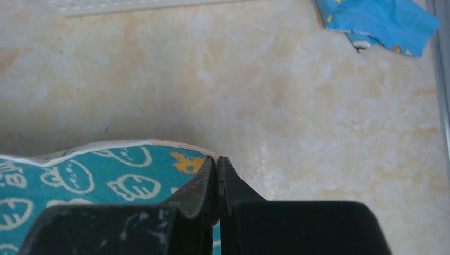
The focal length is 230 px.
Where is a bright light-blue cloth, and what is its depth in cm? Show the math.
Pixel: (391, 23)
Endpoints: (323, 19), (436, 30)
Apparent size = √((436 − 323)² + (30 − 19)²) = 114 px
Physical size ≈ 13.9 cm
Depth = focal length × physical size ÷ apparent size = 230 × 13.9 ÷ 114 = 28.0 cm
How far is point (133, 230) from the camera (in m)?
0.031
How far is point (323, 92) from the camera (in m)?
0.287
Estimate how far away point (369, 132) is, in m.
0.288
